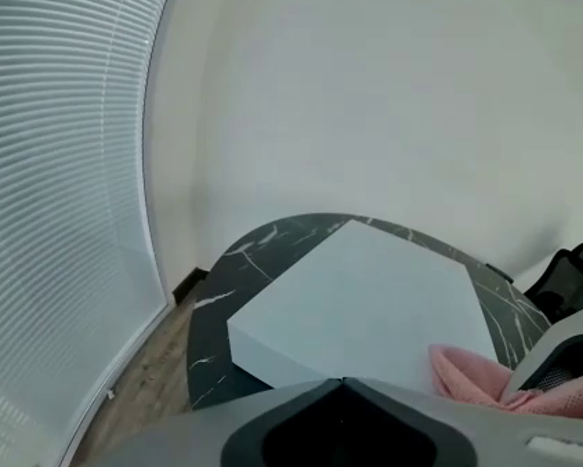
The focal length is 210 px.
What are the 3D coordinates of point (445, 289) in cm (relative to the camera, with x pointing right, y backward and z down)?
(20.2, -22.0, 6.9)

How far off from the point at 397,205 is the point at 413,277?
26.81 inches

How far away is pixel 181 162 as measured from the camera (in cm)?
96.5

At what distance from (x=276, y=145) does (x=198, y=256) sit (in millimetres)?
768

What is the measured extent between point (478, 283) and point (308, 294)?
0.48 m

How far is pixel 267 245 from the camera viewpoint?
37.6 centimetres

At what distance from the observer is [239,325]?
0.14m

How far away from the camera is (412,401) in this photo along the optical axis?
5.2 centimetres

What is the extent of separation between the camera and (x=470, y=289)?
227 millimetres

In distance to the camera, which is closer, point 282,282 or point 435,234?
point 282,282

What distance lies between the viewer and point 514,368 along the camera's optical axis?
153mm

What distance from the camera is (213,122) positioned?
0.94 m

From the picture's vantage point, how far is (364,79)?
2.334 feet

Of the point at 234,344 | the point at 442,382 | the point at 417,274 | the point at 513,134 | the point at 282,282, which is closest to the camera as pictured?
the point at 442,382

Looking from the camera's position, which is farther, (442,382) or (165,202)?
(165,202)

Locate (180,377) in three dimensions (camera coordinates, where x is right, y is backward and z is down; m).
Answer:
(-0.497, -0.727, 0.565)

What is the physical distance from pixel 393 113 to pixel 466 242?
0.67 meters
